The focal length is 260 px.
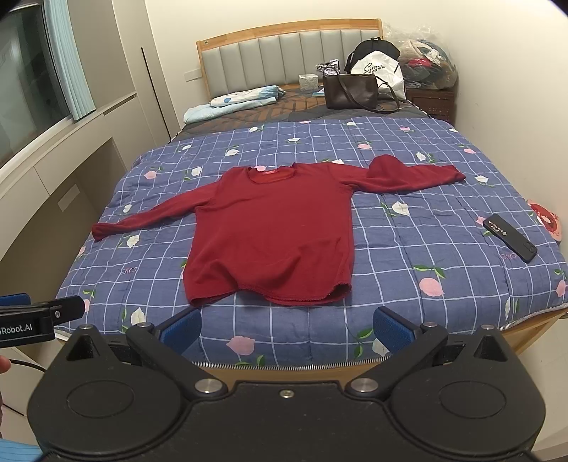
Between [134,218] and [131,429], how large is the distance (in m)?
0.90

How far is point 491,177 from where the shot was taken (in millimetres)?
687

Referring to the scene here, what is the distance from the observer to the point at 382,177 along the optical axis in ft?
2.37

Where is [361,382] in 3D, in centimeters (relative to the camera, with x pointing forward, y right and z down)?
(5.7, 1.8, 3.4)

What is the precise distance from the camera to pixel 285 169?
857 mm

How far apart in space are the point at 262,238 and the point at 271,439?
589mm

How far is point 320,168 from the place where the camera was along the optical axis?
0.83 m

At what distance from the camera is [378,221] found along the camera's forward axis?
620mm

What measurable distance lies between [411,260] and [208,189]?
2.117 ft

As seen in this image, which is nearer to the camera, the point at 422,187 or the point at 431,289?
the point at 431,289

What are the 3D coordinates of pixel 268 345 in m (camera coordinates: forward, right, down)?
(0.470, -0.036, 0.188)

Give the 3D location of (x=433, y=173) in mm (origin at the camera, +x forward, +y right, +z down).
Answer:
(718, 458, -223)

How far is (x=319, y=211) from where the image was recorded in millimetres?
666

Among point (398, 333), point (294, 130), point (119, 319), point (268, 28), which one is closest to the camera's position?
point (398, 333)

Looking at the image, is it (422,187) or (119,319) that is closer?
(119,319)

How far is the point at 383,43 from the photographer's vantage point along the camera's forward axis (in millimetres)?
1440

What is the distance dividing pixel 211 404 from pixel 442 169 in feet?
2.94

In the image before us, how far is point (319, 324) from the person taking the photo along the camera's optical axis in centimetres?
46.6

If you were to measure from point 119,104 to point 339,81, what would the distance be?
1.54 metres

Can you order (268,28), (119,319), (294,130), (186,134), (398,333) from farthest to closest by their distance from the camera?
1. (268,28)
2. (186,134)
3. (294,130)
4. (119,319)
5. (398,333)

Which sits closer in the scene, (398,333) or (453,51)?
(398,333)

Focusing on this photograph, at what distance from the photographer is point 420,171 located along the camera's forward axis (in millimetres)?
733

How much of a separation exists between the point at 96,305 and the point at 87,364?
0.67 metres
